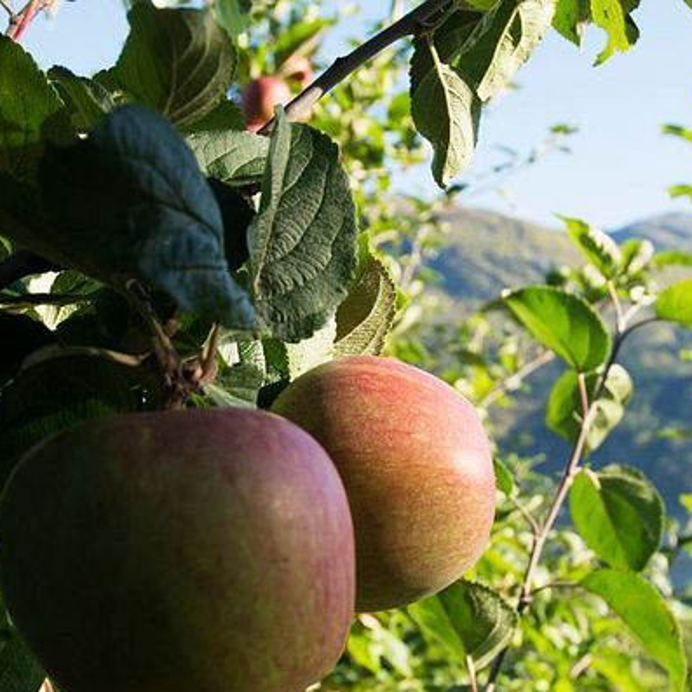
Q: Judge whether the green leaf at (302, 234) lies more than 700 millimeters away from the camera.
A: No.
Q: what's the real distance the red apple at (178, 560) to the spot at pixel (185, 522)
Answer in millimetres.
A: About 9 millimeters.
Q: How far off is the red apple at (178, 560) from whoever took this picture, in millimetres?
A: About 392 millimeters.
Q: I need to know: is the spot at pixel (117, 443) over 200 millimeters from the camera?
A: Yes.
